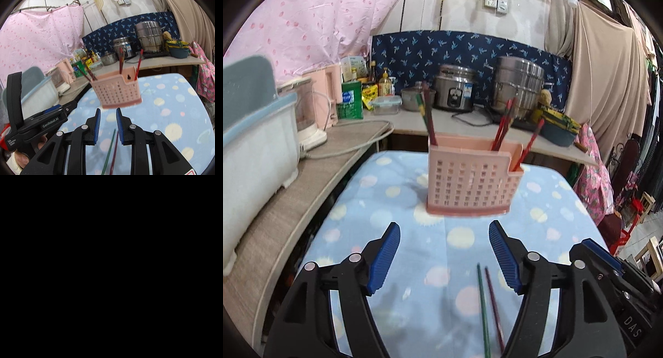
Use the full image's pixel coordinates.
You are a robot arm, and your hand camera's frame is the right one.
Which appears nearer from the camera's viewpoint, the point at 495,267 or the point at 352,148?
the point at 495,267

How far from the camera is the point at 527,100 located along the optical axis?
27.50 inches

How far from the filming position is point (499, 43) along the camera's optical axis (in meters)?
0.795

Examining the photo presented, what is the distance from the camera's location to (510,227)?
32.2cm

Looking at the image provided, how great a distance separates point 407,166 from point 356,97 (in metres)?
0.417

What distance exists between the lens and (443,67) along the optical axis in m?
0.752

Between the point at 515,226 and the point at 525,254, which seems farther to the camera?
the point at 515,226

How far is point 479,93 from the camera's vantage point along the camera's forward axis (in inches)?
41.56

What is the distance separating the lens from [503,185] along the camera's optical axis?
1.000 feet

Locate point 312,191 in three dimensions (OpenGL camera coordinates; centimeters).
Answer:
(-25.7, -2.6, -25.9)

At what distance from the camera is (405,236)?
286 mm

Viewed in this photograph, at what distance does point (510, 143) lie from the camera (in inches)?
12.58

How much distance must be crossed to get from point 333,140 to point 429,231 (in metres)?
0.403

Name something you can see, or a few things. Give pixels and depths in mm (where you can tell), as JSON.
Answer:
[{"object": "white-and-blue plastic box", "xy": [256, 148]}, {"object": "dark red chopstick", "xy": [494, 303], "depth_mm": 194}, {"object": "rice cooker", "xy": [455, 88], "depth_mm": 777}, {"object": "pink slotted utensil holder", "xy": [471, 181], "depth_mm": 293}, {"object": "pink appliance", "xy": [324, 91]}, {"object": "wooden side shelf", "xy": [313, 189], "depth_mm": 263}]

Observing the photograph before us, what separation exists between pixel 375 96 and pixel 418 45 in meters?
0.466

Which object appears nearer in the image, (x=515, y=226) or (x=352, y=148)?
(x=515, y=226)

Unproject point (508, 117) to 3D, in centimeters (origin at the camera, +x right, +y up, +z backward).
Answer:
(12.2, 11.4, -28.8)

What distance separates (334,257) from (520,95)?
899 mm
